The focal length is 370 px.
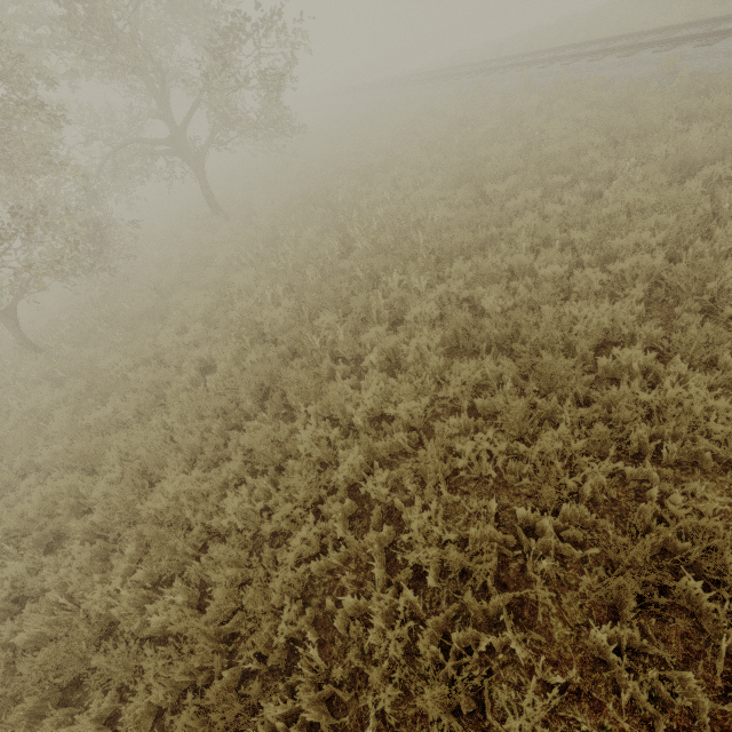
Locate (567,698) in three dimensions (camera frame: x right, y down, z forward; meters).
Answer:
(1.50, 2.46, 2.71)

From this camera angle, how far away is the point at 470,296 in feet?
21.1

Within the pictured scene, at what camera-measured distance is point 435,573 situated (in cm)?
347

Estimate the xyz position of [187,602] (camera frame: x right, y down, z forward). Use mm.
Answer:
(-1955, 2580, 3998)

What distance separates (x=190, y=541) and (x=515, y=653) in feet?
12.2

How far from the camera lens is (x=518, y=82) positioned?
15148 mm

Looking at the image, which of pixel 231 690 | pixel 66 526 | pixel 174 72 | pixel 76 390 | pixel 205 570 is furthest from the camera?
pixel 174 72

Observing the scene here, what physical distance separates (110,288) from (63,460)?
28.3 feet

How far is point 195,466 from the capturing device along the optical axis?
222 inches

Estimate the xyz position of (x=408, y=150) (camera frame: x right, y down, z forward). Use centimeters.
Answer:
(155, -781, 1325)

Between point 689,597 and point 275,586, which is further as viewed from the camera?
point 275,586

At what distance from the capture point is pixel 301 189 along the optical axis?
15.0m

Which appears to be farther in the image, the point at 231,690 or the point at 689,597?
the point at 231,690

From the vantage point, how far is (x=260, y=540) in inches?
176

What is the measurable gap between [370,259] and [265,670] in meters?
6.59

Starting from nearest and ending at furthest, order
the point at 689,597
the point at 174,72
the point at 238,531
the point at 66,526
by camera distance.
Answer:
1. the point at 689,597
2. the point at 238,531
3. the point at 66,526
4. the point at 174,72

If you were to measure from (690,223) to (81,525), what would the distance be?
32.7ft

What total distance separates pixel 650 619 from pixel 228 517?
406 cm

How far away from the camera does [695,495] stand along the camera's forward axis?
11.0 ft

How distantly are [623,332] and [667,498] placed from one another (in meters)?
2.09

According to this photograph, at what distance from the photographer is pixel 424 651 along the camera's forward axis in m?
2.97

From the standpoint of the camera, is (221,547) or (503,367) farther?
(503,367)

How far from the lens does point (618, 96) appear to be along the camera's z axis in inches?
411
